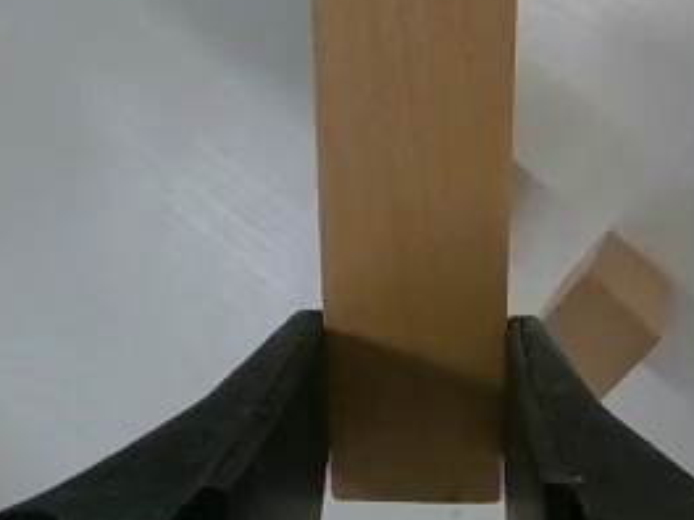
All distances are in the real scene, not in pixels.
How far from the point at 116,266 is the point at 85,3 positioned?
0.085 m

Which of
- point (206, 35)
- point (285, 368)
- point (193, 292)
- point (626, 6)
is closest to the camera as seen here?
point (285, 368)

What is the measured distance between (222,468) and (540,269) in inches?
8.73

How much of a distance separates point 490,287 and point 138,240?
23.1 cm

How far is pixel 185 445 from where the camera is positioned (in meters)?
0.097

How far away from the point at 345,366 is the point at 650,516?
66 mm

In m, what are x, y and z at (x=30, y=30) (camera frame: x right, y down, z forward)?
(-0.101, -0.075, 0.341)

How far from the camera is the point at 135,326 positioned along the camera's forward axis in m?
0.354

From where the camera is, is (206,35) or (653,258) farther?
(206,35)

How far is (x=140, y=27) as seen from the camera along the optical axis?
1.072 feet

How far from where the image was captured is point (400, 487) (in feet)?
0.477

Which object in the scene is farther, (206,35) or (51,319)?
(51,319)

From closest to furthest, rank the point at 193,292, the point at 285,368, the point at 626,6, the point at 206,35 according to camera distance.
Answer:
1. the point at 285,368
2. the point at 626,6
3. the point at 206,35
4. the point at 193,292

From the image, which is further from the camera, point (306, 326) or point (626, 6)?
point (626, 6)

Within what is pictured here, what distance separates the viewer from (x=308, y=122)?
0.315 metres

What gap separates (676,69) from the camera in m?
0.274

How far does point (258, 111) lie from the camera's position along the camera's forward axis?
0.320 metres

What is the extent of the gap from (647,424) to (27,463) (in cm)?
21.9

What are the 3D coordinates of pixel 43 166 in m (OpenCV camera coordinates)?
(-0.099, -0.031, 0.351)

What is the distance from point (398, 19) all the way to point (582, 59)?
0.175m

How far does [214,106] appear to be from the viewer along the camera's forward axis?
32.5 cm

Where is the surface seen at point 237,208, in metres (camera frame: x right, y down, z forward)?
(-0.034, -0.016, 0.330)

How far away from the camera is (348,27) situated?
0.400 ft
